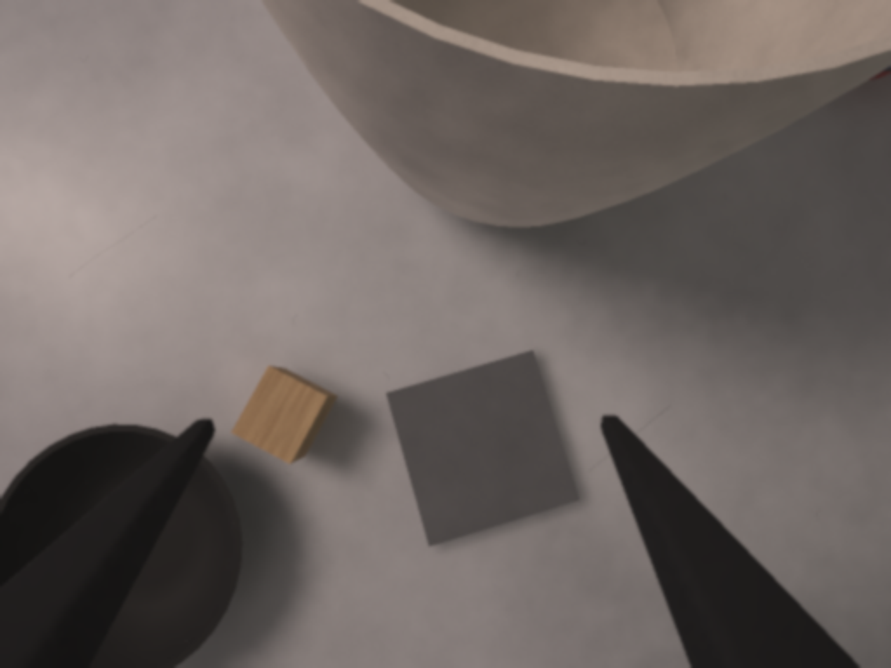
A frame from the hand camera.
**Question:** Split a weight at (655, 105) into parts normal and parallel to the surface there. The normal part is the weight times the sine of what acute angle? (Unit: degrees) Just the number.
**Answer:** 3

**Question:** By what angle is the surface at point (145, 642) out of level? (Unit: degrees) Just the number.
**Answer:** 50

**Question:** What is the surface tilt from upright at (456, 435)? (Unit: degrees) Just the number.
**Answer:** 90

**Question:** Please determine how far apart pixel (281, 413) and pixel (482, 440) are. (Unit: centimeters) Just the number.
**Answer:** 9.1

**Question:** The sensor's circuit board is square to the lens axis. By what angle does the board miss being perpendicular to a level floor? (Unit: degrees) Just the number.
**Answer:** 84

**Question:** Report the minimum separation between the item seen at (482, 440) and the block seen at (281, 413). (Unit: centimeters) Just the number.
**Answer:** 2.3

